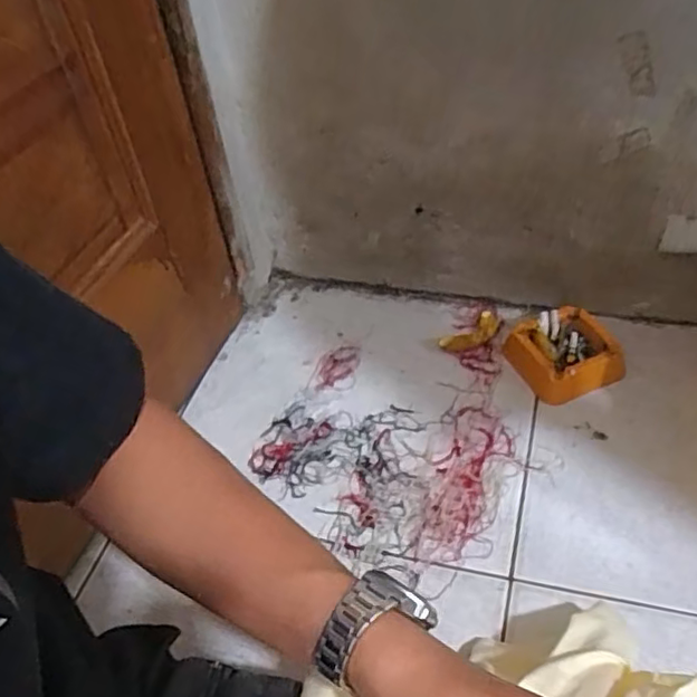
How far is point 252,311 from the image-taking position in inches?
34.57

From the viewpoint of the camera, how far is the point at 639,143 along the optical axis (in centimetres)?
66.4

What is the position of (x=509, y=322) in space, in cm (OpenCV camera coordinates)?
(20.5, -3.0, 83.5)

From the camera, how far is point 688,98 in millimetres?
619

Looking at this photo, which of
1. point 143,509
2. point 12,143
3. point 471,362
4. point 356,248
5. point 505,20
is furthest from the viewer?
point 356,248

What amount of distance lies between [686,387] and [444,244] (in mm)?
328

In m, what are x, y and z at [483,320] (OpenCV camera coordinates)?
(0.167, -0.031, 0.817)

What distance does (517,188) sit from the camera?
0.744 m

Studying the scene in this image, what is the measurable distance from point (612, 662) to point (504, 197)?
51.2 cm

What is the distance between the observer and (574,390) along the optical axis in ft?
2.358

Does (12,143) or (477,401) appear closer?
(12,143)

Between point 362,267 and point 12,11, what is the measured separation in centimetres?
47.4

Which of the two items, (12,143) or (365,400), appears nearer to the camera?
(12,143)

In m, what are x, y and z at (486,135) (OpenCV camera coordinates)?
(0.146, -0.216, 0.715)

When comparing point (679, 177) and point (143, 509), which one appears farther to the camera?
point (679, 177)

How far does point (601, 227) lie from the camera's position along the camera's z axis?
2.430ft

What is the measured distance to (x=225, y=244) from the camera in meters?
0.804

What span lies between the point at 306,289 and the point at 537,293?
30.0 centimetres

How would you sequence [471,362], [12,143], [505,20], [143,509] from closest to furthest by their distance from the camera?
[143,509] → [12,143] → [505,20] → [471,362]

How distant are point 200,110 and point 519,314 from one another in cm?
43.1

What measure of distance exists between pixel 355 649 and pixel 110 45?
503mm

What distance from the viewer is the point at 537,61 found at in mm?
643

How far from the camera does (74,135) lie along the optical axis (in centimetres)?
56.6
